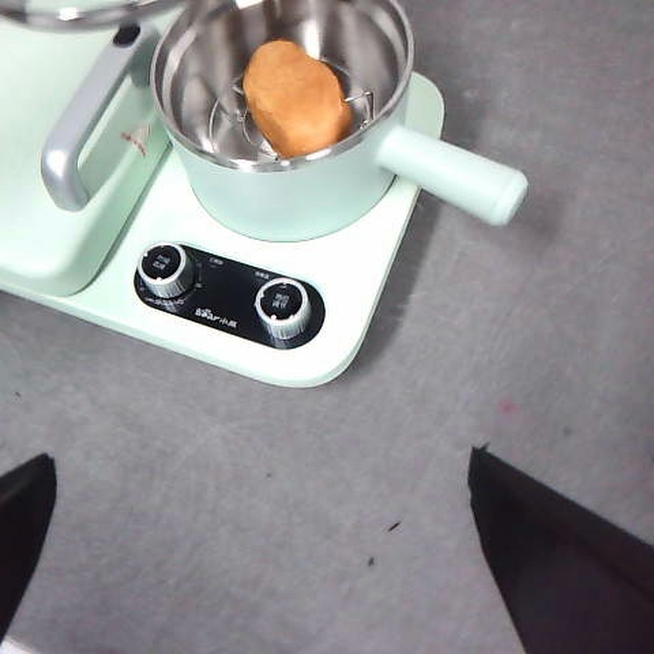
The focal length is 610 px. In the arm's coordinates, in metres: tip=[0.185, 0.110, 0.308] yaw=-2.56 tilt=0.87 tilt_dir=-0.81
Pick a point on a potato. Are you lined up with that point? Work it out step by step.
Potato: at (296, 96)
Spot straight below the gripper: (360, 592)
Offset right in the picture ~ -0.009 m
Offset up in the picture ~ 0.257 m
Picture right, in the arm's axes = (cos(yaw), sin(yaw)) = (cos(-2.56), sin(-2.56)) = (-0.836, -0.549)
Picture up, in the arm's axes = (-sin(yaw), cos(yaw)) = (0.549, -0.836)
Move = offset right * picture right + offset up * picture up = -0.009 * (-0.836, -0.549) + 0.257 * (0.549, -0.836) = (0.149, -0.210) m
Goal = tip + move = (0.185, 0.110) + (0.149, -0.210) = (0.334, -0.100) m
Length of the move = sqrt(0.149**2 + (-0.210)**2) = 0.257 m
Lined up (within 0.02 m)? 0.257 >= 0.02, so no
